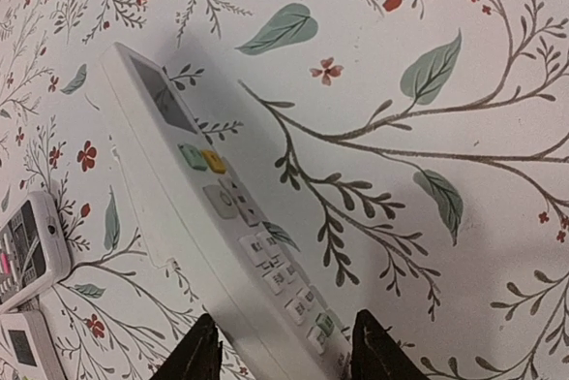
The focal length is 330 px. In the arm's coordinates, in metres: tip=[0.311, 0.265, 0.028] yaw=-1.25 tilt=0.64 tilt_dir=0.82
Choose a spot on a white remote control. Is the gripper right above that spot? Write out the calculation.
White remote control: at (28, 258)
Going straight down, the gripper lands at: (284, 326)
Gap right in the picture ≈ -0.160 m
Gap up in the picture ≈ 0.003 m
Picture right, in the arm's axes = (cos(yaw), sin(yaw)) = (cos(-1.25), sin(-1.25)) = (0.315, -0.949)
Picture up, in the arm's axes = (-sin(yaw), cos(yaw)) = (0.949, 0.315)
Move = gap right * picture right + gap up * picture up = -0.160 * (0.315, -0.949) + 0.003 * (0.949, 0.315) = (-0.048, 0.153) m
New position = tip + move = (0.311, 0.265) + (-0.048, 0.153) = (0.263, 0.418) m
Length of the move = sqrt((-0.048)^2 + 0.153^2) = 0.160 m
Lined up (within 0.02 m)? 0.160 >= 0.02, so no
